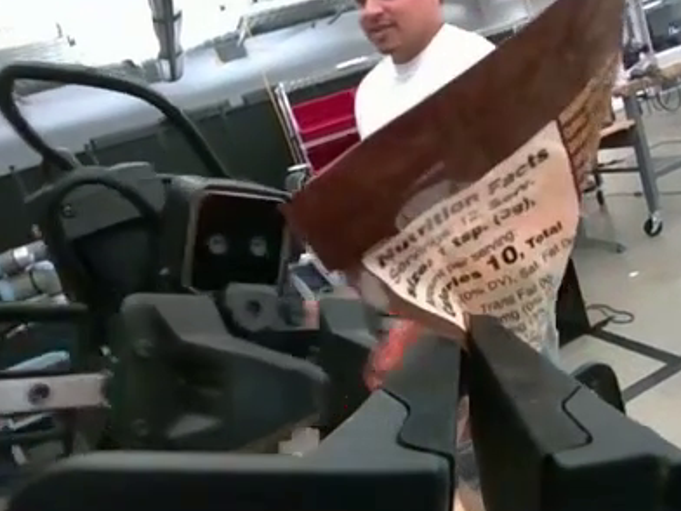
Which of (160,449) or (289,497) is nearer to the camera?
(289,497)

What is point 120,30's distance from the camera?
4.597m

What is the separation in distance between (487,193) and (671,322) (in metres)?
2.733

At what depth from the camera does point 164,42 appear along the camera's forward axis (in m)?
4.637

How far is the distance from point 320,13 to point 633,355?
13.102 ft

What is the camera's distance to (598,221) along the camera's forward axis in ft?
13.515

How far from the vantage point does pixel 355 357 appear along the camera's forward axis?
0.208 meters

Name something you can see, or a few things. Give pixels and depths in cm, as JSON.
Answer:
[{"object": "packet", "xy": [452, 324], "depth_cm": 9.9}]

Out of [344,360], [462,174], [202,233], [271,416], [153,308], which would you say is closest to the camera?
[462,174]

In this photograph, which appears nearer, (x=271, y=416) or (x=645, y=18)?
(x=271, y=416)

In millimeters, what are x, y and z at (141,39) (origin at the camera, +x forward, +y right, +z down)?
(4783, -1621, -1788)

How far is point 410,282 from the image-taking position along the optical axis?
10.6 cm

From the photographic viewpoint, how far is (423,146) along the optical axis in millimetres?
99

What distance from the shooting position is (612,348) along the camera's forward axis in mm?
2379

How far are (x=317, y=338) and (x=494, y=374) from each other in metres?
0.157

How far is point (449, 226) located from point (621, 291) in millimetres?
3157

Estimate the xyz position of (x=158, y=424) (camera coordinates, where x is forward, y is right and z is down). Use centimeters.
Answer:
(18.1, -5.5, 5.2)

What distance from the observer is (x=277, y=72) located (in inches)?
199.40
